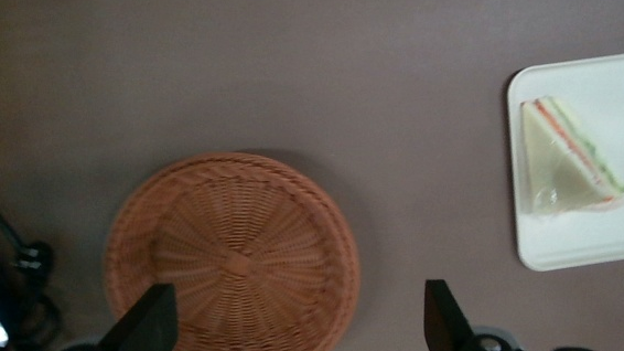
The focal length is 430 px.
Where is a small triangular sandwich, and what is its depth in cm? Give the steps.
Pixel: (569, 176)
Endpoints: (568, 107), (580, 208)
Span in pixels = √((580 − 568)² + (208 − 107)²) = 102 px
Real span ≈ 13.3 cm
Depth = focal length × real span / span in pixels = 430 × 13.3 / 102 = 56.1 cm
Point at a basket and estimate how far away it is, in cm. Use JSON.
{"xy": [254, 245], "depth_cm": 53.5}
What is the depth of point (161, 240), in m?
0.53
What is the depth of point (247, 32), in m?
0.51
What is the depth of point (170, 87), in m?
0.51
